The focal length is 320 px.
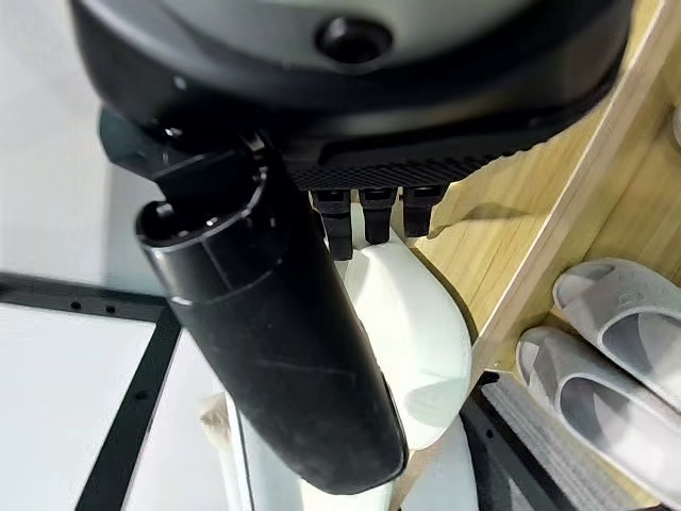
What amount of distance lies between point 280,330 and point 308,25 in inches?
1.79

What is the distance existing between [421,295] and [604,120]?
0.110m

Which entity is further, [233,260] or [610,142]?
[610,142]

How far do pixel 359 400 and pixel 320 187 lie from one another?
5.1 centimetres

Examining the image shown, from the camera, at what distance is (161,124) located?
0.053 meters

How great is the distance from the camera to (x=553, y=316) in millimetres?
425

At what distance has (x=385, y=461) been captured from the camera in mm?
76

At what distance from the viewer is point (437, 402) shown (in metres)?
0.174

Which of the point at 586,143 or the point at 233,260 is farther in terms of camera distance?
the point at 586,143

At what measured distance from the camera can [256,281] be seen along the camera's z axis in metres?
0.054

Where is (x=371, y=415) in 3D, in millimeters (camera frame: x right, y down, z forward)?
(7, 33, 70)

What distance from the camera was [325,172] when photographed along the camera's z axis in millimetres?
70

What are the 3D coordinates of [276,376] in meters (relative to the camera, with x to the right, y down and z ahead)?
(-0.012, 0.021, 0.061)

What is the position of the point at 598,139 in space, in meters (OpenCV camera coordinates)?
(0.111, -0.053, 0.138)

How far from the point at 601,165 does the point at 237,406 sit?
0.169 m

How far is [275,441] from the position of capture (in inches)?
2.79

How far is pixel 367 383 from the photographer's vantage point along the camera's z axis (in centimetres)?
6.8

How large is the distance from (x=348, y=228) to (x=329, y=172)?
0.088 meters

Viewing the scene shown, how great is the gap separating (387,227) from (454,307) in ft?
0.196

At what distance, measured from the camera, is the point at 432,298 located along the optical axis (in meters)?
0.178

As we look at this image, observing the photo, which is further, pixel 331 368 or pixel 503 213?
pixel 503 213

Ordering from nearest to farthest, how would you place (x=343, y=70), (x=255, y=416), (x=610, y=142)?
(x=343, y=70), (x=255, y=416), (x=610, y=142)

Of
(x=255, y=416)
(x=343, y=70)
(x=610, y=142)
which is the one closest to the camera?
(x=343, y=70)
